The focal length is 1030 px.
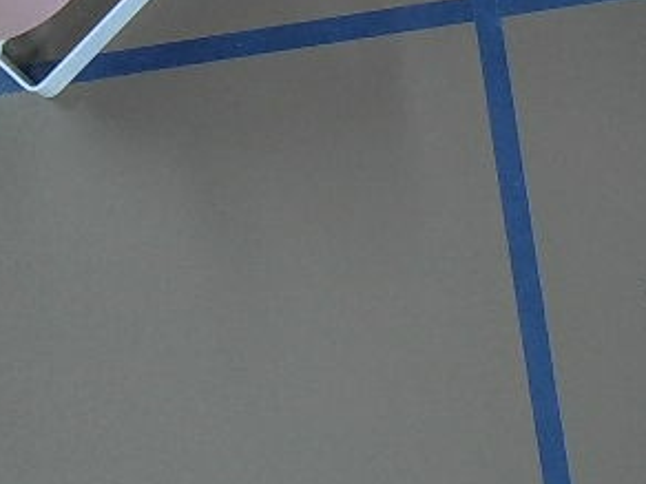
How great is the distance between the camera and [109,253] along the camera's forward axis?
403 mm

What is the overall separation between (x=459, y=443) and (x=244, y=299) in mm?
96

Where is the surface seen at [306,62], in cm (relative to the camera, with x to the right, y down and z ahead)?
(-0.6, -6.8, 39.2)

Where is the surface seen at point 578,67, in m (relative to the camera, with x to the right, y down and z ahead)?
(0.095, -0.065, 0.374)

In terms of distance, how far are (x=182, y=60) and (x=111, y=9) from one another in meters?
0.032

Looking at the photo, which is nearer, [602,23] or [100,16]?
[602,23]

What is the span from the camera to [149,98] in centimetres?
40.3

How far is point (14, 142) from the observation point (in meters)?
0.411

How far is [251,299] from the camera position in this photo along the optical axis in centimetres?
39.3

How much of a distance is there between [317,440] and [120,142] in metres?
0.135

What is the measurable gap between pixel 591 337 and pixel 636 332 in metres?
0.016

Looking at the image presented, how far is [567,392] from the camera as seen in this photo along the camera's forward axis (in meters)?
0.372

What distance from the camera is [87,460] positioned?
1.318ft

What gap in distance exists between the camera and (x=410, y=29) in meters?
0.386

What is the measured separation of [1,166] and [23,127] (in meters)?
0.017

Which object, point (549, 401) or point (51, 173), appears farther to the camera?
point (51, 173)

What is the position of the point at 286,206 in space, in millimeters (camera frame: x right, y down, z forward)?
(-13, -13, 392)

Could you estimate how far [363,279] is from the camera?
386 mm

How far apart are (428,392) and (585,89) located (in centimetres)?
12.7

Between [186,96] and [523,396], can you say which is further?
[186,96]

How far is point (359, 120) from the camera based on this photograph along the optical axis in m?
0.388
